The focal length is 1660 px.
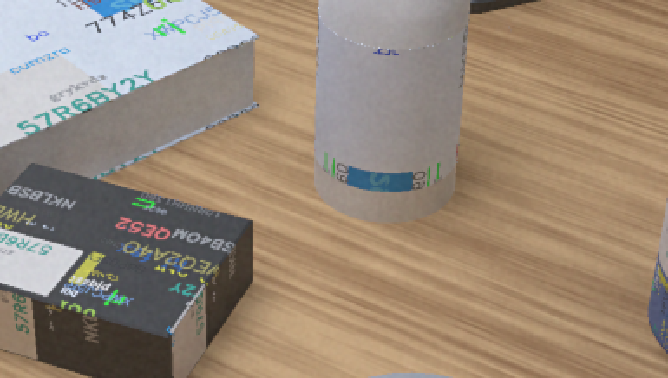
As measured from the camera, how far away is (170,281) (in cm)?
57.7

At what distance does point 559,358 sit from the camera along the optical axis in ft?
1.958

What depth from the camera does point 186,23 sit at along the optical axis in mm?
710

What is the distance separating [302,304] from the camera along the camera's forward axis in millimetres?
616

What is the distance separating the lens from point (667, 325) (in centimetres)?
59.0

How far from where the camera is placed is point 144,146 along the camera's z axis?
0.688 m

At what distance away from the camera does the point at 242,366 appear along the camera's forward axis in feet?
1.928
